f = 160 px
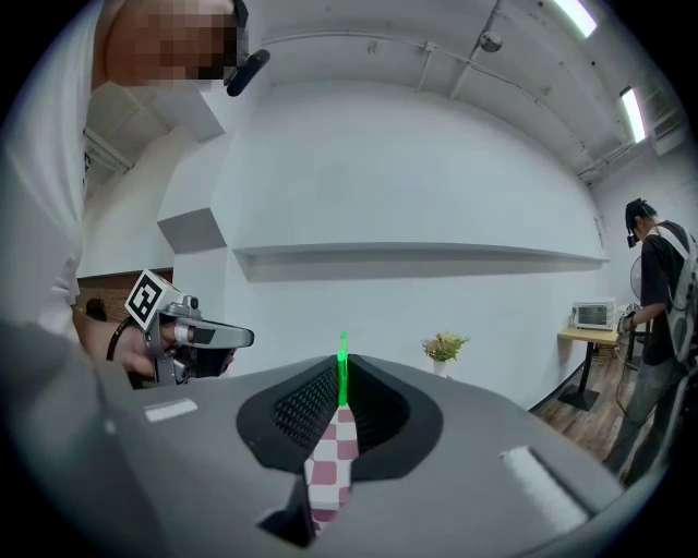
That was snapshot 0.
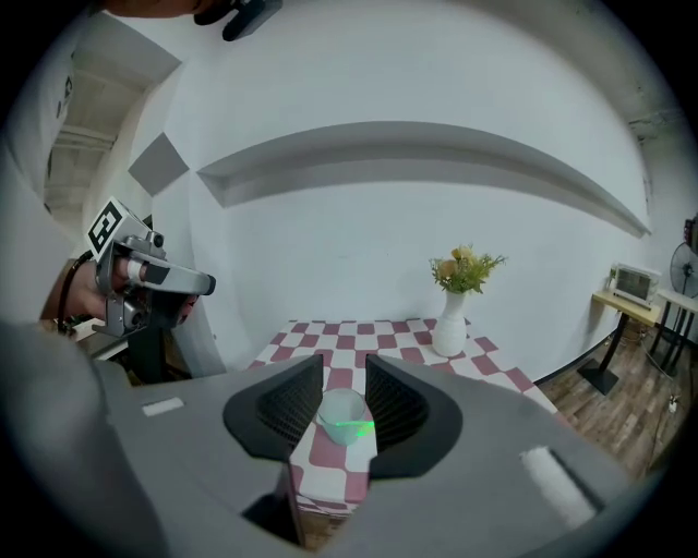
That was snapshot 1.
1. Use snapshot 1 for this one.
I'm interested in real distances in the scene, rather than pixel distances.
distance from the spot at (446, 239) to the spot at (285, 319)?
Around 80.1 centimeters.
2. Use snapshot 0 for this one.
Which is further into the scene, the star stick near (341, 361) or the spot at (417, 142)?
The spot at (417, 142).
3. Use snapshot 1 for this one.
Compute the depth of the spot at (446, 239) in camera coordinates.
The depth is 60.0 centimeters.
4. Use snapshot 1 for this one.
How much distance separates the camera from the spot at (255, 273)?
About 71.2 centimeters.
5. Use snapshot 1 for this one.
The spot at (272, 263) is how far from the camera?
The camera is 69.3 centimeters from the spot at (272, 263).
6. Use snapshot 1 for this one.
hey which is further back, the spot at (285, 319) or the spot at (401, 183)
The spot at (285, 319) sits farther back.
